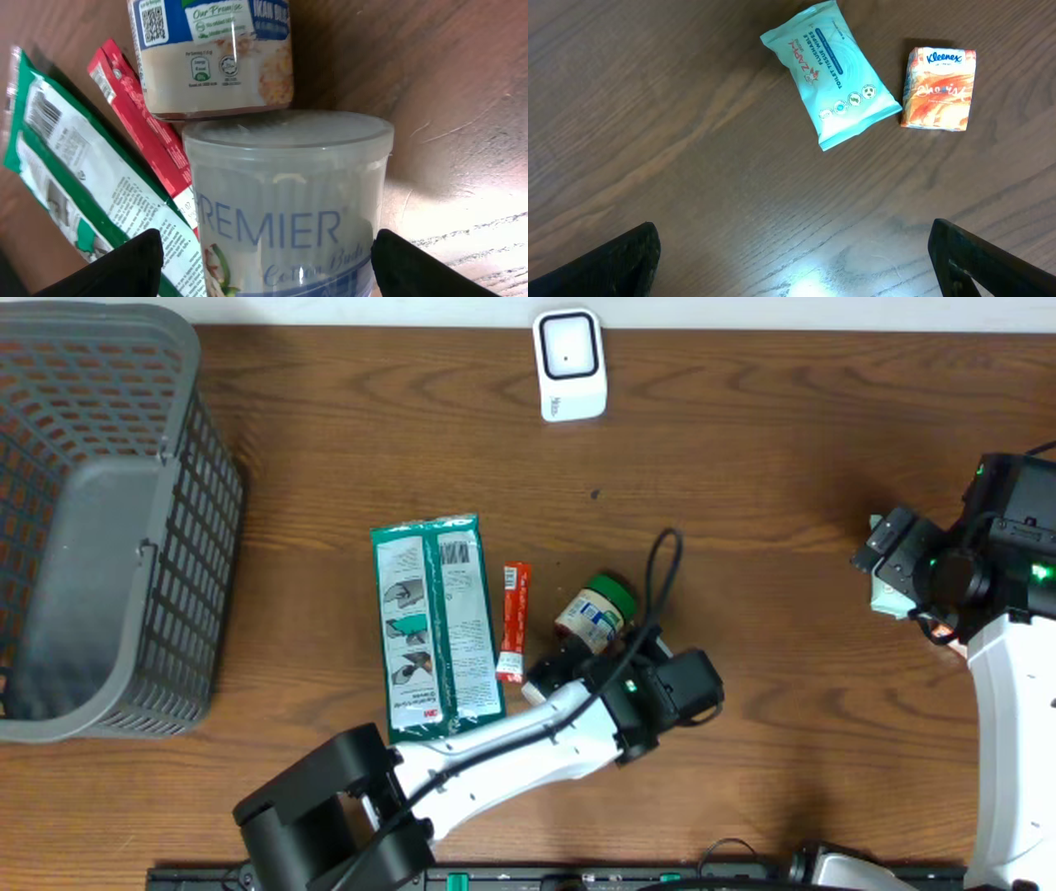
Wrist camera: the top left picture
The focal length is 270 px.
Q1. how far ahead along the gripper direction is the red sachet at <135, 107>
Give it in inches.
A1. 4.3 inches

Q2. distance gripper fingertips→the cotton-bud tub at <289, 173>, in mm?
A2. 34 millimetres

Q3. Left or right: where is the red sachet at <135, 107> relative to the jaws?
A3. left

